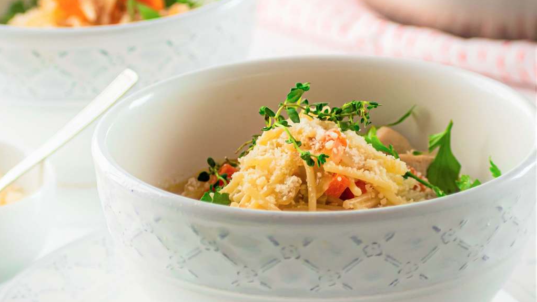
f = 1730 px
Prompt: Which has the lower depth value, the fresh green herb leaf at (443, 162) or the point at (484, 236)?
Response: the point at (484, 236)

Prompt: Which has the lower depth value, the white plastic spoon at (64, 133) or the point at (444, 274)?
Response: the point at (444, 274)

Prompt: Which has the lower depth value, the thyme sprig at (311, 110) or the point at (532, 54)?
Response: the thyme sprig at (311, 110)

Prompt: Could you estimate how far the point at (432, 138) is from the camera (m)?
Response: 0.604 meters

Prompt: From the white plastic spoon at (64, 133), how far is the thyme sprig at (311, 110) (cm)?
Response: 11.1 centimeters

